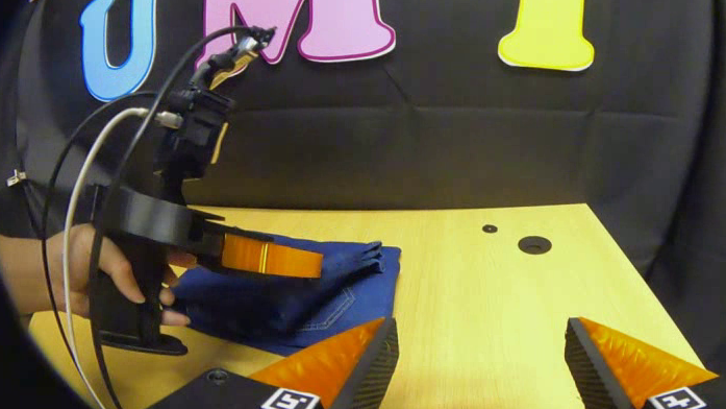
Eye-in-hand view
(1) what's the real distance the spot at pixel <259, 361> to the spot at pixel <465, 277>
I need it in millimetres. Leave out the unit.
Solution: 303
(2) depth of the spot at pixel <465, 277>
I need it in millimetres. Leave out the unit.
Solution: 446
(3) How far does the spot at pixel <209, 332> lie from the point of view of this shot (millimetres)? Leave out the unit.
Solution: 384
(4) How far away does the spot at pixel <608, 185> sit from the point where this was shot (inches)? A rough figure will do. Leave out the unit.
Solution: 20
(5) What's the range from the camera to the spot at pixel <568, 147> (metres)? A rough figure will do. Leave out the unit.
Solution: 0.49
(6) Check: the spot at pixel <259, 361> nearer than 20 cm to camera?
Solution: No
